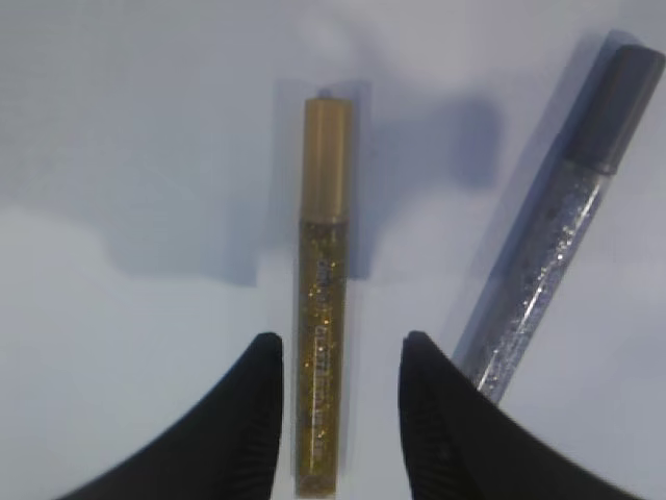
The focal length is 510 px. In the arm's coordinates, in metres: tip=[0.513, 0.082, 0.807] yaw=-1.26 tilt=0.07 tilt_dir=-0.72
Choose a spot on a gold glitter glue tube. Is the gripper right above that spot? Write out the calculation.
Gold glitter glue tube: pixel (323, 314)
Spot straight below the gripper: (336, 312)
Error right in the image ≈ -0.003 m
Error up in the image ≈ 0.000 m
Image right, in the arm's axes = (cos(yaw), sin(yaw)) = (cos(-1.26), sin(-1.26)) = (0.306, -0.952)
Image up, in the arm's axes = (-sin(yaw), cos(yaw)) = (0.952, 0.306)
Move = error right · image right + error up · image up = -0.003 · (0.306, -0.952) + 0.000 · (0.952, 0.306) = (-0.001, 0.003) m
Target = tip + move = (0.513, 0.082) + (-0.001, 0.003) = (0.512, 0.085) m
Length of the move = √((-0.001)² + 0.003²) = 0.003 m
Lined up (within 0.02 m)? 0.003 < 0.02, so yes
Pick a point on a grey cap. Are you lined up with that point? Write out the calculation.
Grey cap: pixel (616, 109)
Spot straight below the gripper: (336, 312)
Error right in the image ≈ 0.075 m
Error up in the image ≈ 0.056 m
Image right, in the arm's axes = (cos(yaw), sin(yaw)) = (cos(-1.26), sin(-1.26)) = (0.306, -0.952)
Image up, in the arm's axes = (-sin(yaw), cos(yaw)) = (0.952, 0.306)
Move = error right · image right + error up · image up = 0.075 · (0.306, -0.952) + 0.056 · (0.952, 0.306) = (0.076, -0.054) m
Target = tip + move = (0.513, 0.082) + (0.076, -0.054) = (0.589, 0.028) m
Length of the move = √(0.076² + (-0.054)²) = 0.093 m
Lined up (within 0.02 m)? 0.093 ≥ 0.02, so no
